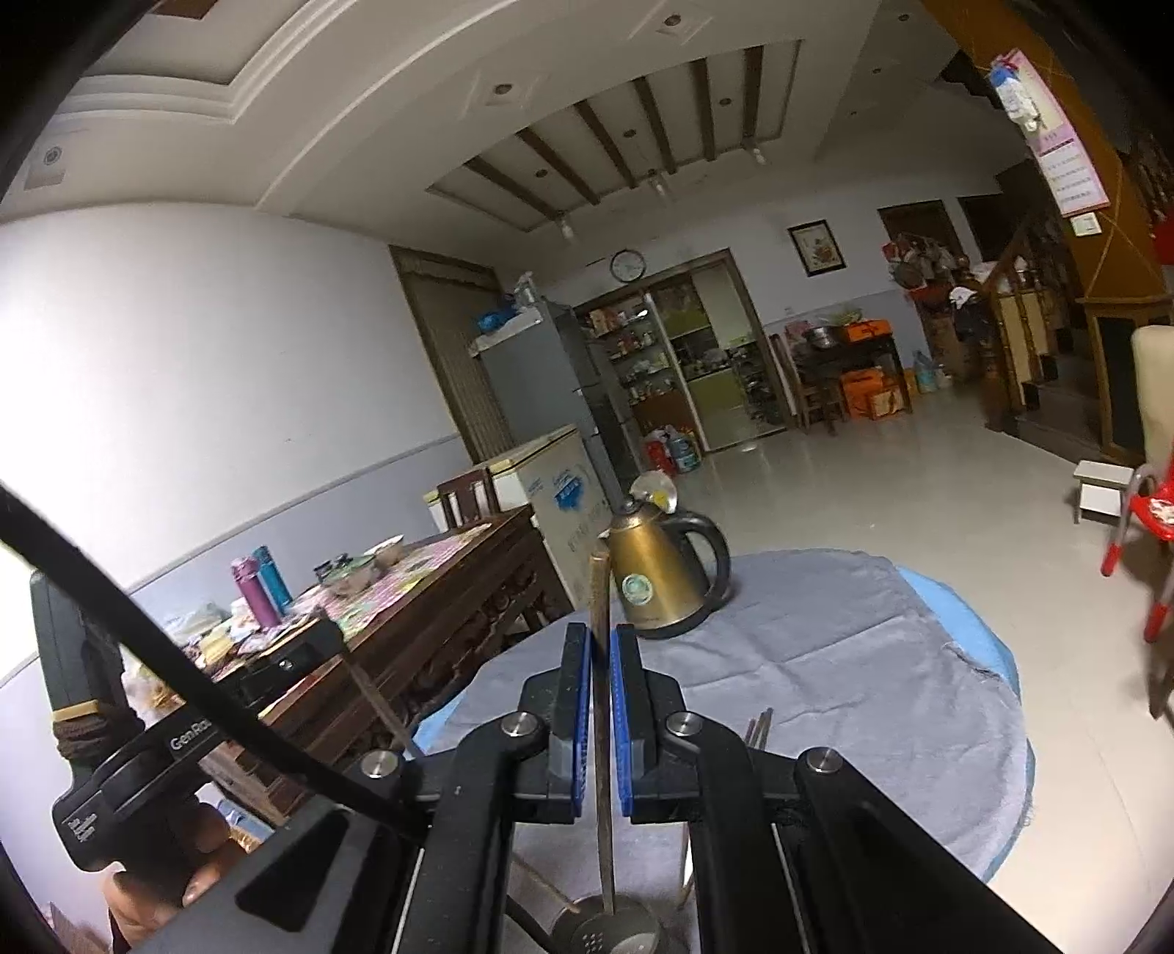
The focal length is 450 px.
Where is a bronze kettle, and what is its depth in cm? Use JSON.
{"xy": [666, 588], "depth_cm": 68.7}
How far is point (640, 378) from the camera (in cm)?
473.2
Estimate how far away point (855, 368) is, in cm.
356.4
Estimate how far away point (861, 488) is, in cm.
229.1
